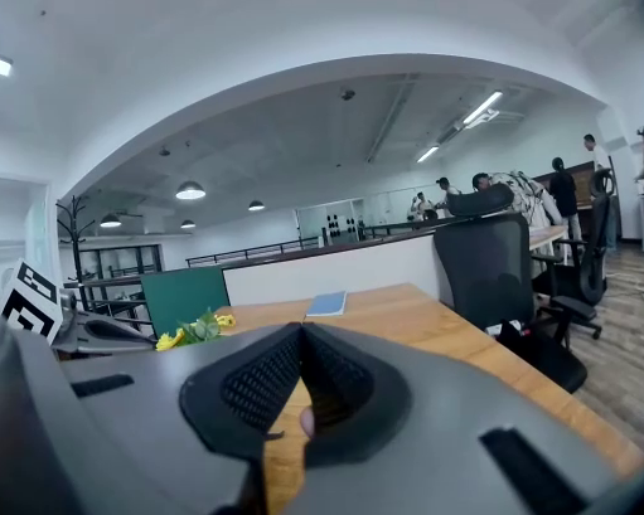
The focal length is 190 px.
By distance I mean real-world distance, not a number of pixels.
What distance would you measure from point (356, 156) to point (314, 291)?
16.621 ft

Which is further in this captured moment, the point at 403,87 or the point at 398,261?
the point at 403,87

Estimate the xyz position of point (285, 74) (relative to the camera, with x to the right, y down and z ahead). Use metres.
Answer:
(-0.204, -1.142, 0.857)

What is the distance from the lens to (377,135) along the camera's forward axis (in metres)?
4.14

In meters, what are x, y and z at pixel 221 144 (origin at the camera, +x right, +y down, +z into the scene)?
(-2.116, -2.376, 3.232)

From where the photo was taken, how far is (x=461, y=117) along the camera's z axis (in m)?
2.96

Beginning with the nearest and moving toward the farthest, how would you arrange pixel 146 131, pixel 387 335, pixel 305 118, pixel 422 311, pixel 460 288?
pixel 387 335
pixel 422 311
pixel 460 288
pixel 146 131
pixel 305 118

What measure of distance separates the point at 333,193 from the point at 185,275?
4607 millimetres

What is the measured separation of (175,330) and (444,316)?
56.22 inches

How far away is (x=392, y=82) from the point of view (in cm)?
237.4

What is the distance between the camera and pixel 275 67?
0.82 meters

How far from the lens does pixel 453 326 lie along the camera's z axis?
49.0cm

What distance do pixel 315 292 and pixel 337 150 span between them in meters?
4.82

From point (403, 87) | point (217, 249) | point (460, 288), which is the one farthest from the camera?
point (217, 249)

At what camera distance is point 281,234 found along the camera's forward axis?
5007mm

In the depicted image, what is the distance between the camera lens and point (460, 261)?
0.82m

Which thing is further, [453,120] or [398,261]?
[453,120]

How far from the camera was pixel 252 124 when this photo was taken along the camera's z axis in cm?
290.1

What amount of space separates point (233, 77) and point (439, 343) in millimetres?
1690

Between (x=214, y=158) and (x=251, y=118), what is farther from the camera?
(x=214, y=158)

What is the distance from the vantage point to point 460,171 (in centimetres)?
436.4

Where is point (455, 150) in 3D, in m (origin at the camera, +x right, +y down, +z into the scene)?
(3.908, -2.892, 4.377)

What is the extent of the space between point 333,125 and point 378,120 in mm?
1044
